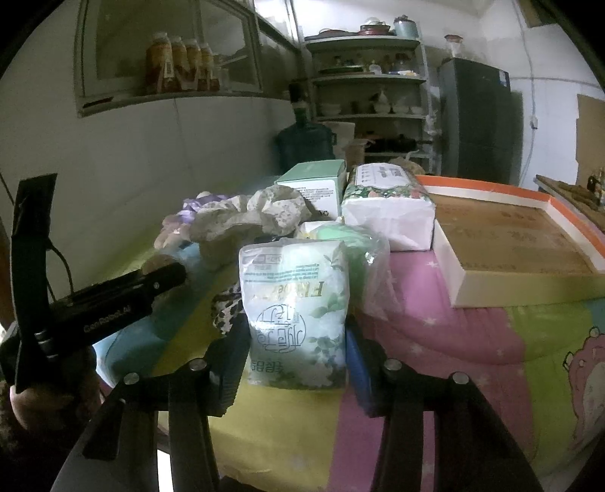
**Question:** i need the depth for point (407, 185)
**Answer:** 7.6 inches

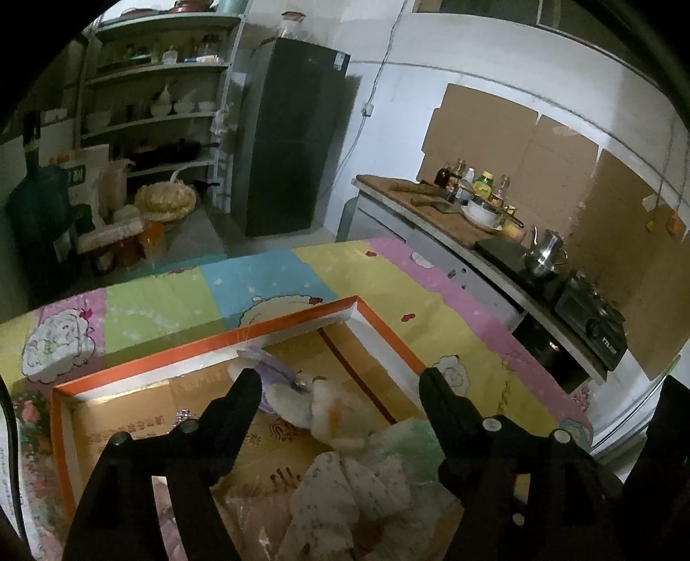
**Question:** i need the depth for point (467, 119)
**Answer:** 40.8 inches

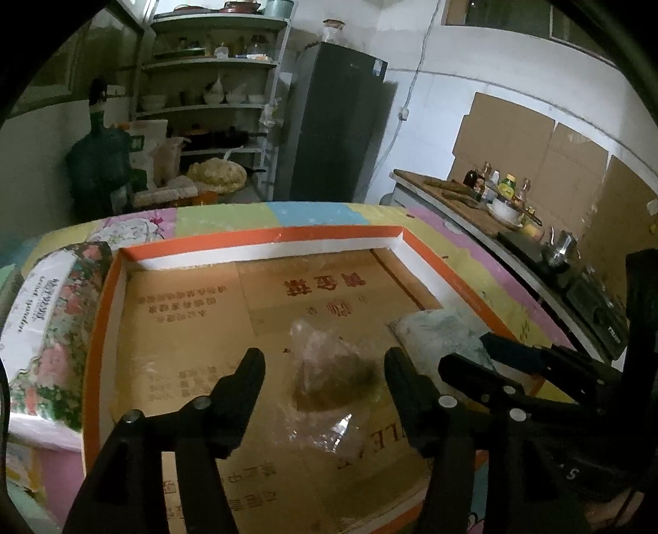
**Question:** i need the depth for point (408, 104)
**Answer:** 58.3 inches

